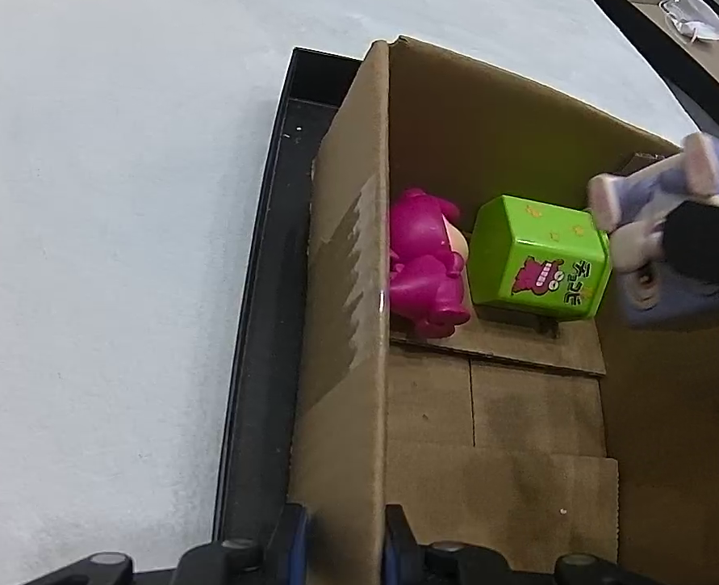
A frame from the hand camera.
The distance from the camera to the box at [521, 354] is 272 millimeters.
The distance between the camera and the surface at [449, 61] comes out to 217 millimeters.
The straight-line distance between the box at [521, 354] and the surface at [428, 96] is 124 millimeters.
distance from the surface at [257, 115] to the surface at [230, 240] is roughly 87 millimeters
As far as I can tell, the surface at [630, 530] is 232 millimeters from the camera.
